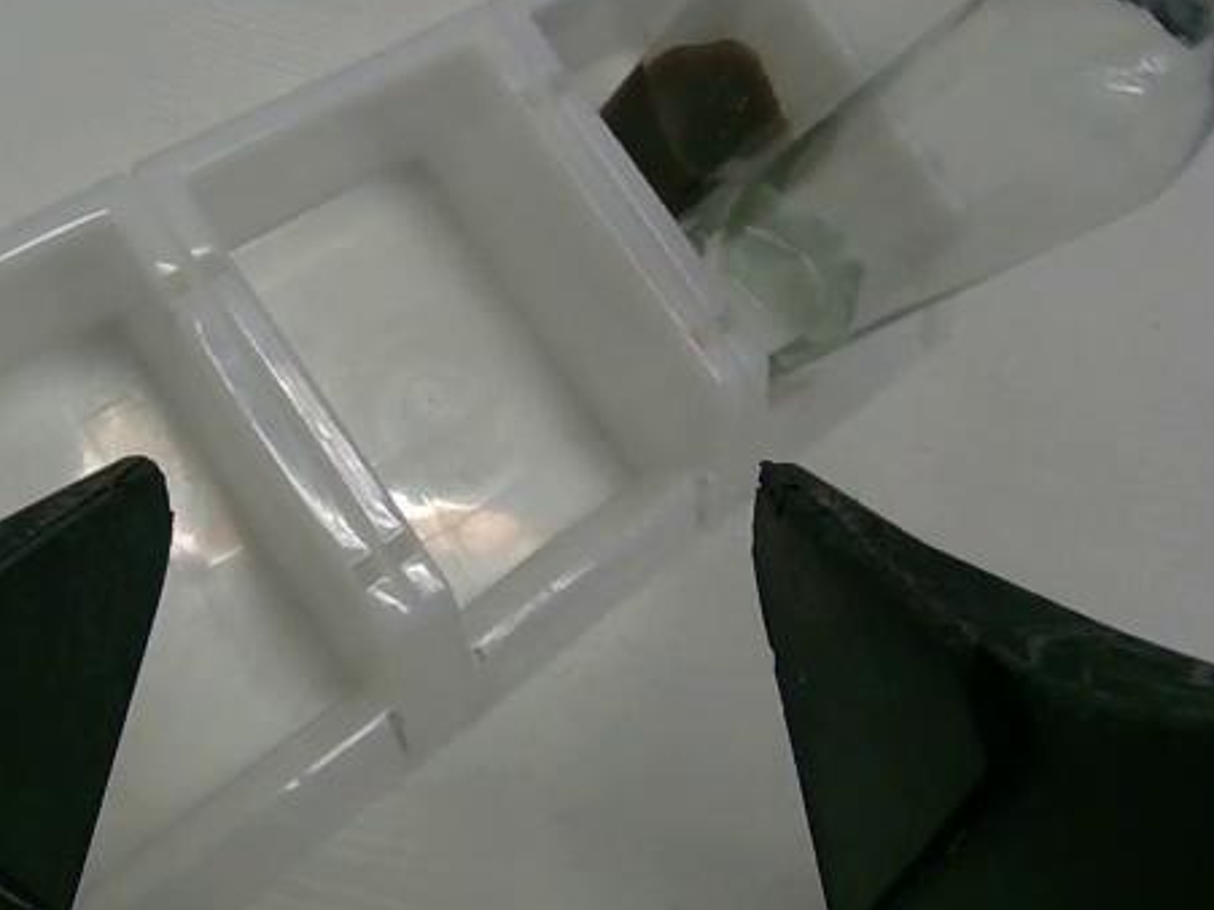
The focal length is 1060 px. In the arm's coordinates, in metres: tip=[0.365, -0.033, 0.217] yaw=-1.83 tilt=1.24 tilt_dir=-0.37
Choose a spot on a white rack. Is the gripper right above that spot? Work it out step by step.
White rack: at (327, 518)
Spot straight below the gripper: (272, 621)
Offset right in the image ≈ 0.003 m
Offset up in the image ≈ 0.019 m
Image right, in the arm's axes = (cos(yaw), sin(yaw)) = (cos(-1.83), sin(-1.83)) = (-0.256, -0.967)
Image up, in the arm's axes = (-sin(yaw), cos(yaw)) = (0.967, -0.256)
Move = offset right × image right + offset up × image up = 0.003 × (-0.256, -0.967) + 0.019 × (0.967, -0.256) = (0.018, -0.008) m
Goal = tip + move = (0.365, -0.033) + (0.018, -0.008) = (0.383, -0.041) m
Length of the move = √(0.018² + (-0.008)²) = 0.01970 m
Lined up (within 0.02 m)? 0.01970 < 0.02, so yes
